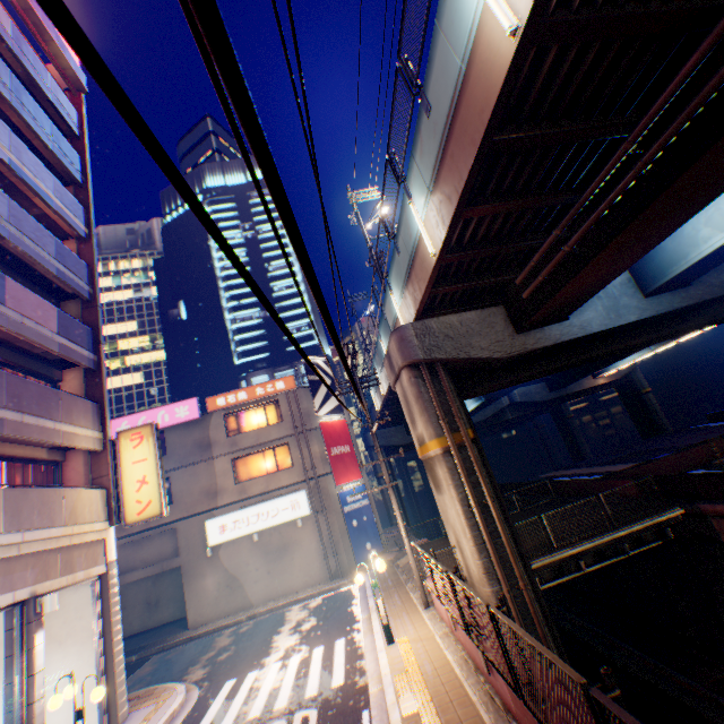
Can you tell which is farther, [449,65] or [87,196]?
[87,196]

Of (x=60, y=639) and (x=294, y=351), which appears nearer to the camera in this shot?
(x=60, y=639)

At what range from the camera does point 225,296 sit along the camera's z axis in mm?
58094

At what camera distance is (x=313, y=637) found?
44.1 feet

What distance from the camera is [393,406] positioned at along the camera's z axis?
28188 millimetres

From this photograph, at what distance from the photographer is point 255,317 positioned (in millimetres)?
57062

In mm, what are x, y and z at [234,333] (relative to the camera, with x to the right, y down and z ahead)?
(-19709, -4467, 56062)

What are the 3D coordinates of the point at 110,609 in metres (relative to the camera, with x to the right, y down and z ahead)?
(-8.08, 7.94, 11.62)

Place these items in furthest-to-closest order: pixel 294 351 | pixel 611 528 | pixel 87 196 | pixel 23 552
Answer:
pixel 294 351 > pixel 87 196 > pixel 611 528 > pixel 23 552

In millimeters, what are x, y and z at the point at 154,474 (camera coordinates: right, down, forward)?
(-7428, 4028, 12953)

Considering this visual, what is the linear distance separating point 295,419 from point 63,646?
1457cm

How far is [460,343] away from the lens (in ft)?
42.7

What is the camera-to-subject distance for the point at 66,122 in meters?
17.1

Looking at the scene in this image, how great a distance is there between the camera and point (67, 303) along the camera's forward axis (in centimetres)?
1529

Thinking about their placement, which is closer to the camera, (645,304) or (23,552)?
(23,552)

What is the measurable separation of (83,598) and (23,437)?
19.1ft

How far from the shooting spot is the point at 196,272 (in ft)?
195

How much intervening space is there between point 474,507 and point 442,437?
2366 millimetres

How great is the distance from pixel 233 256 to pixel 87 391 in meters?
16.2

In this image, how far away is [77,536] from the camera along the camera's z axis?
10.9 m

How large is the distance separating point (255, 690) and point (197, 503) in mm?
13320

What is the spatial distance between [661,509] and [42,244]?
82.1ft

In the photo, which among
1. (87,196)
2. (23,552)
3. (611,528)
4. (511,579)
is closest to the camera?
(23,552)
